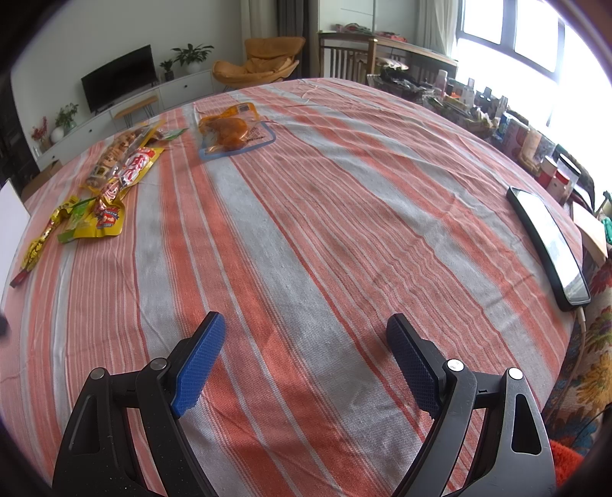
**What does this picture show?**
It shows a robot gripper's view over a table with a striped cloth, some packets and a phone on it, in a bright room.

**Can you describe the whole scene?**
Two dark gripper fingers reach over a large table covered in a red and grey striped cloth. Colourful snack-like packets lie on the far left part of the table, a clear package sits near the back, and a phone rests on the right. Behind it are a screen on a white cabinet, some plants, a tan armchair and a bright window with many small items near it.

**The point seen at (137, 107) is how far from the camera in centimetres? Format: JSON**
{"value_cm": 154.9}

**Range to the spot at pixel (476, 225) in centimetres? Format: JSON**
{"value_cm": 16.2}

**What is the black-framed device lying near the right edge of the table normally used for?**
It looks like a smartphone, which is normally used for calls, messages and apps.

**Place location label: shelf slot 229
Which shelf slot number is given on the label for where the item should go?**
The label gives shelf slot 229.

